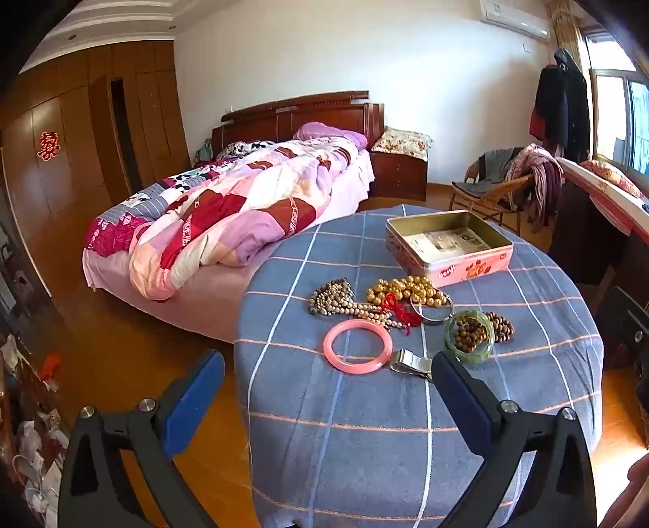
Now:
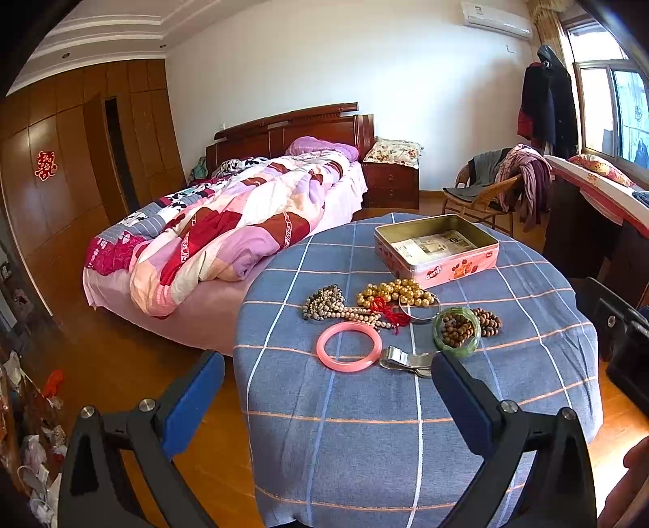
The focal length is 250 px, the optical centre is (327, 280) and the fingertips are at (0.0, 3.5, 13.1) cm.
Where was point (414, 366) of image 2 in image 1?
[425, 370]
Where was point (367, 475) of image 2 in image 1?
[373, 485]
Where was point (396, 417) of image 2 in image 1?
[405, 425]
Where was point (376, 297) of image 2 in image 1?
[387, 294]
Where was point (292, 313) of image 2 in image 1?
[298, 307]
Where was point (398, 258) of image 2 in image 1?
[411, 254]
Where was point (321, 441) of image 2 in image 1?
[327, 448]
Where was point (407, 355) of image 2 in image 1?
[419, 358]
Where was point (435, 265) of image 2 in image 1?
[449, 263]
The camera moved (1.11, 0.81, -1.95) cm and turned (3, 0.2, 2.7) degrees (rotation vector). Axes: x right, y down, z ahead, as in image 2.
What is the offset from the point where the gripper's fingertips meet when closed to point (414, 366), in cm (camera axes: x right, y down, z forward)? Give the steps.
Match in image 1: (425, 370)
Lens distortion: too large to triangulate
Depth ≈ 24.2 cm
Right of the camera ≈ 9.2 cm
Down from the camera ≈ 9.1 cm
From the fingertips = (right, down, depth) - fingertips = (9.2, 9.1, 24.2) - (0.0, 3.5, 13.1) = (9.2, 5.6, 11.1) cm
If I closed now, would that point be between the fingertips? no
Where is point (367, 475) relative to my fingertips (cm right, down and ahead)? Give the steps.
Match in image 1: (373, 485)
Lens distortion: too large to triangulate
Depth ≈ 15.7 cm
Right of the camera ≈ 3.3 cm
Down from the camera ≈ 16.0 cm
From the fingertips = (right, down, depth) - fingertips = (3.3, 16.0, 15.7) - (0.0, 3.5, 13.1) = (3.3, 12.5, 2.6) cm
If I closed now, would that point be between the fingertips? no
